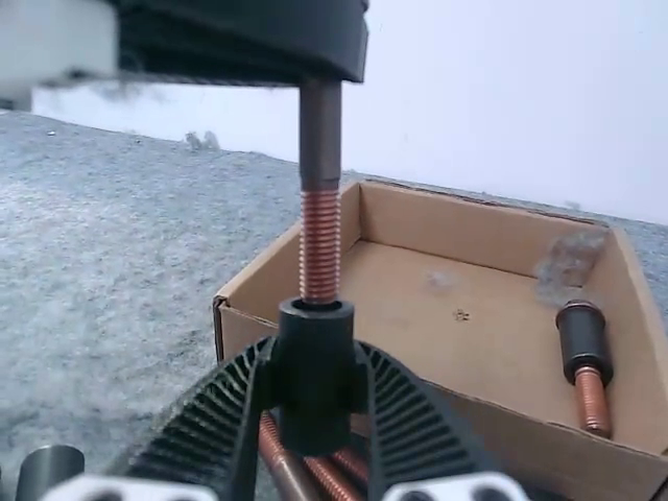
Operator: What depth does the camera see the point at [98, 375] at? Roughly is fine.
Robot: about 206 millimetres
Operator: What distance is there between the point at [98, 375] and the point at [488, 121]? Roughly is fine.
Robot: about 326 millimetres
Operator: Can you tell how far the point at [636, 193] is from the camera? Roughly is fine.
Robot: about 363 millimetres
